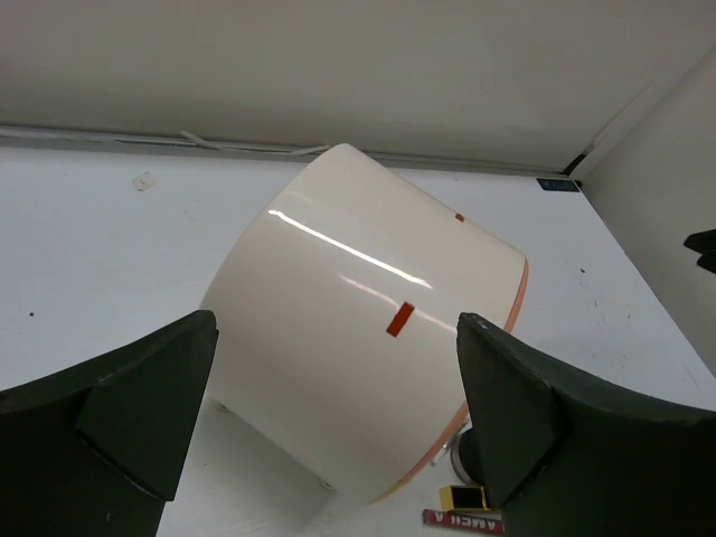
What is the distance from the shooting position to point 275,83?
60.4cm

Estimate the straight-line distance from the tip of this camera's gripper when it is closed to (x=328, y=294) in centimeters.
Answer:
11.9

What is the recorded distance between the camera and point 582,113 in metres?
0.813

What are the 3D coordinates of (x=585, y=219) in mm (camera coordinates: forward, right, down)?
(853, 461, -104)

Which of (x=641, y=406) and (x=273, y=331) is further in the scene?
(x=273, y=331)

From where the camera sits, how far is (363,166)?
0.315m

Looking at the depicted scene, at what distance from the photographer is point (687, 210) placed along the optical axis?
0.797 meters

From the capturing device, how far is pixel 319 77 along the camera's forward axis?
61.3 cm

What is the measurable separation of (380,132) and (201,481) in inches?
22.43

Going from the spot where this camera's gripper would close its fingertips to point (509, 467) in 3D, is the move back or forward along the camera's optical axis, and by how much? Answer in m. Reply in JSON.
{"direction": "back", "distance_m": 0.050}

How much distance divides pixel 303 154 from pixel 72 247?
35.6 cm

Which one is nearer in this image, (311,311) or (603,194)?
(311,311)

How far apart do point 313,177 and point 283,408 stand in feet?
0.501

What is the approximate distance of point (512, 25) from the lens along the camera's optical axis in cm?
61.7

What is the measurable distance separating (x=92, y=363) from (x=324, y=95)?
2.006 ft

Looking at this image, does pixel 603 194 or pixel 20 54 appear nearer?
pixel 20 54

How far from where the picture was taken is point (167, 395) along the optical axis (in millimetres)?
112

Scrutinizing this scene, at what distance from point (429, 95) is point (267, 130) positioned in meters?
0.258

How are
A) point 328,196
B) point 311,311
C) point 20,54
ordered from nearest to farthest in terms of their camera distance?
1. point 311,311
2. point 328,196
3. point 20,54

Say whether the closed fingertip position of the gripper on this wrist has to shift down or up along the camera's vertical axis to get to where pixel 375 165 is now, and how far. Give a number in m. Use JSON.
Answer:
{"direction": "up", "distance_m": 0.097}

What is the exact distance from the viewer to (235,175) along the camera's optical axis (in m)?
0.610

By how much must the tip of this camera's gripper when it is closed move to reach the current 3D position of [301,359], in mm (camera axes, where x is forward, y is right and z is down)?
(115, -24, 36)

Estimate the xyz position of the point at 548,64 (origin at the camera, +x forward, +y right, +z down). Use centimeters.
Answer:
(69.4, 31.8, -33.3)

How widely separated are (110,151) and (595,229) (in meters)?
0.838

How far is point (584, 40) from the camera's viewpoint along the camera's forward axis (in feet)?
2.204

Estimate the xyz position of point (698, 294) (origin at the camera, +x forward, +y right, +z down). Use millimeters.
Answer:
(783, 629, 40)

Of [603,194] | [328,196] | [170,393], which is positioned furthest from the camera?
[603,194]
